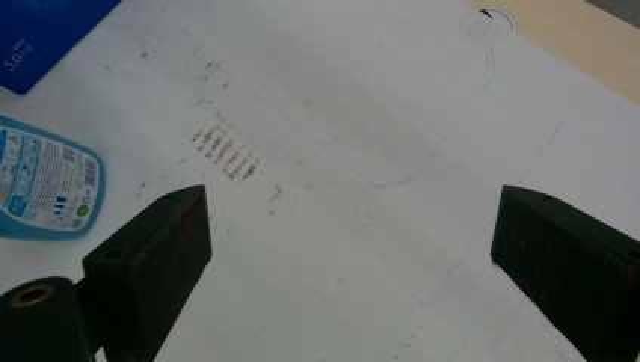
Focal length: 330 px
Q1. Let me know the depth of pixel (27, 148). Give it in centimeters.
A1. 29.2

Q2. In this picture, how far from the camera is pixel (91, 315) (centimeters)?
A2. 6.2

Q3. What's the camera depth reading for pixel (586, 344) (centimeters)?
A3. 7.0

